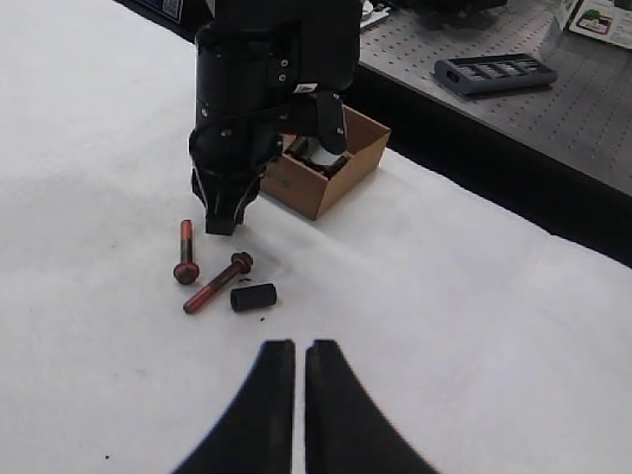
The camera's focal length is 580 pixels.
> I'd like to know which is nearer the camera: the spot at pixel x=461, y=155 or the spot at pixel x=343, y=383.
The spot at pixel x=343, y=383.
> I'd like to know which is nearer the camera: the spot at pixel x=37, y=45 or the spot at pixel x=329, y=107.
The spot at pixel x=329, y=107.
> I'd like to know which is nearer the camera: the spot at pixel x=269, y=233 or the spot at pixel x=95, y=74.
The spot at pixel x=269, y=233.
> Looking at this photo, what's the depth of the spot at pixel x=322, y=389?
9.4 centimetres.
> How far are the spot at pixel x=322, y=389 and the spot at pixel x=37, y=45 from each other?
75.0 centimetres.
